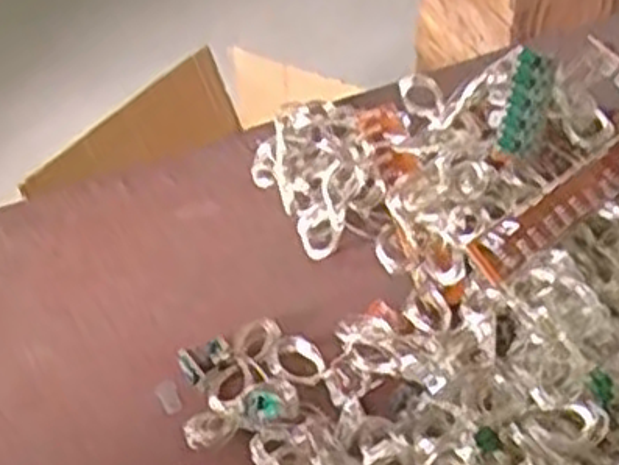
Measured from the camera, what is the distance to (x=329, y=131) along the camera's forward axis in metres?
0.535

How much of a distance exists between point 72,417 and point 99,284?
0.079 m

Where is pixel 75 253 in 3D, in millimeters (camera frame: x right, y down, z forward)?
(-120, 11, 494)

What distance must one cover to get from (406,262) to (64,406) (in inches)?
6.68

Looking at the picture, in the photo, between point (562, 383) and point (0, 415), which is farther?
point (0, 415)

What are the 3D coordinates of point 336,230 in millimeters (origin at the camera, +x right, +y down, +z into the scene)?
(13, -1, 493)

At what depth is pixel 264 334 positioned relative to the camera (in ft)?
1.465

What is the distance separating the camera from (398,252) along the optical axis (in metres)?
0.463

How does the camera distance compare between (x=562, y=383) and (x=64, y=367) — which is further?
(x=64, y=367)

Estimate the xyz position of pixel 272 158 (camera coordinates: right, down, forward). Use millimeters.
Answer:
(-20, -40, 527)

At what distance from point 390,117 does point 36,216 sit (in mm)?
199

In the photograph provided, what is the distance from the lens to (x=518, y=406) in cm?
34.8

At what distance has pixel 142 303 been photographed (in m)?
0.465

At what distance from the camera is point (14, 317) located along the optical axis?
46.6 cm

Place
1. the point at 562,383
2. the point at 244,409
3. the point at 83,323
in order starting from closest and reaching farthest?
the point at 562,383 → the point at 244,409 → the point at 83,323

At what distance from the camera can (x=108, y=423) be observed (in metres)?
0.415

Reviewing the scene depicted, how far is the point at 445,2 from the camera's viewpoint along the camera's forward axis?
1.395m

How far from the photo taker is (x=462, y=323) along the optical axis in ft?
1.361

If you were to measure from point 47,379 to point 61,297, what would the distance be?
50mm

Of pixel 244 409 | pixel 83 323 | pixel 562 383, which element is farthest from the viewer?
pixel 83 323

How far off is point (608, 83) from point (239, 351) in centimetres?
22.4

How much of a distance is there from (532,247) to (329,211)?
0.114m

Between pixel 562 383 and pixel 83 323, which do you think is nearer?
pixel 562 383
